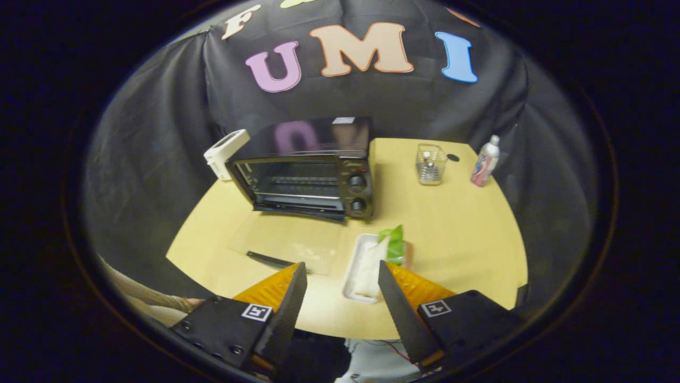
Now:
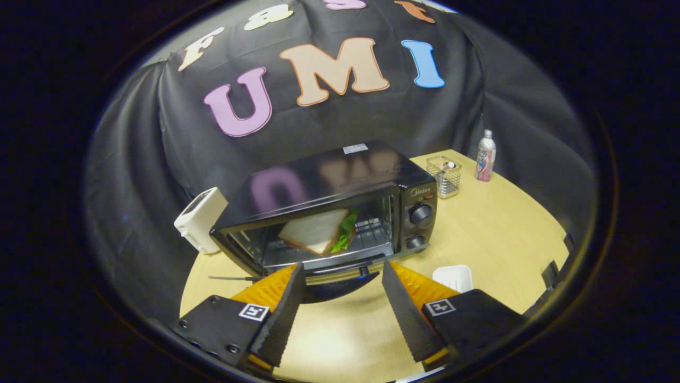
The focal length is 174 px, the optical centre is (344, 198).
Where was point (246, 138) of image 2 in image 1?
[278, 94]
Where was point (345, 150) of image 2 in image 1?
[336, 120]
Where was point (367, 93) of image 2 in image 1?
[389, 73]
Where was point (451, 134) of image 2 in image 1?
[471, 130]
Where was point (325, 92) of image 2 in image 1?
[348, 67]
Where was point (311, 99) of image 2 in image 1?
[334, 71]
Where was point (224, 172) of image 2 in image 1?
[256, 119]
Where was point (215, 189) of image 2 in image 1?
[244, 131]
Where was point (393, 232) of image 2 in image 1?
[340, 191]
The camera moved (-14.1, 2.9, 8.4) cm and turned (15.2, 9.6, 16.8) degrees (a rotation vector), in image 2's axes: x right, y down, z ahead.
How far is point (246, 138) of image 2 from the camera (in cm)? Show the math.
Same point in image 1: (278, 94)
Lens distortion: too large to triangulate
Depth ≈ 58.4 cm
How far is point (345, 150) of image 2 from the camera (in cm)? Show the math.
Same point in image 1: (336, 120)
Lens distortion: too large to triangulate
Depth ≈ 35.7 cm
